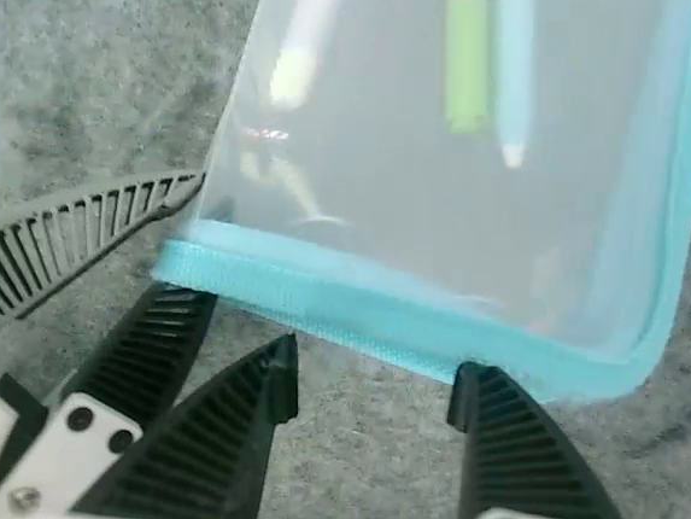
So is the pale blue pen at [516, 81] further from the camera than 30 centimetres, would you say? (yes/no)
no
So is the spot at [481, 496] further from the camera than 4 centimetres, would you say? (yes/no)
yes
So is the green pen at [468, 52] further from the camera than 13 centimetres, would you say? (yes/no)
yes
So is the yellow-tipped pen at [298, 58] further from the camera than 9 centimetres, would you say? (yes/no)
yes
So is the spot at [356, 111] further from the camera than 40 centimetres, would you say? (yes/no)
no
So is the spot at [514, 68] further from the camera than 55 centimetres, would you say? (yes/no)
no
